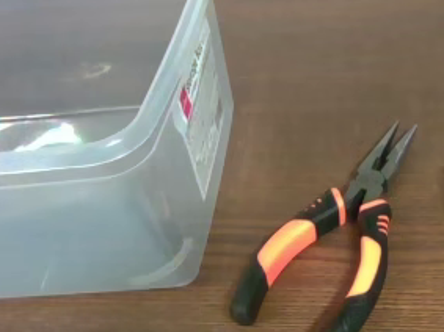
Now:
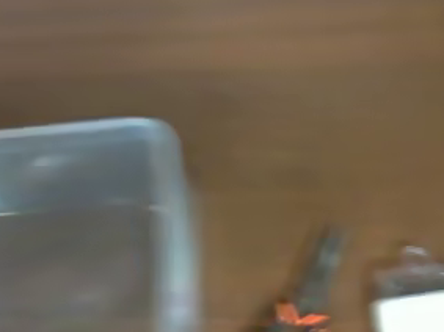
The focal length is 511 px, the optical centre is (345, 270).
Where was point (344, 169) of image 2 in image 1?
[421, 85]
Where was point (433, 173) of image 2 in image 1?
out of view
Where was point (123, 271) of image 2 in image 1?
hidden
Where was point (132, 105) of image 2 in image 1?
hidden
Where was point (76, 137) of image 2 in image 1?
out of view
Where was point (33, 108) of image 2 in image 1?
hidden
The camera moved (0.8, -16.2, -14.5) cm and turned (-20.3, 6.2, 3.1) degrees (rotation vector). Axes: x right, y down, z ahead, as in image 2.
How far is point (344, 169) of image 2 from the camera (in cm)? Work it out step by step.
Match in image 1: (421, 85)
Lens distortion: small
Corrected for the turn = (421, 85) rotated by (20.3, -6.2, -3.1) degrees = (358, -162)
Disparity in y = -162 − 169 = -331 px
Pixels from centre = -162 − 270 = -432 px
Depth = (focal length × move down − pixels from centre × move ahead) / disparity = (511 × (-16.2) − (-432) × (-14.5)) / (-331) = (-8278.2 − 6264) / (-331) = -14542.2 / (-331) = 43.9 cm
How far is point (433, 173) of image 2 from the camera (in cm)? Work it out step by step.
Match in image 1: out of view, so can't triangulate
Depth by eye ≈ 43.8 cm
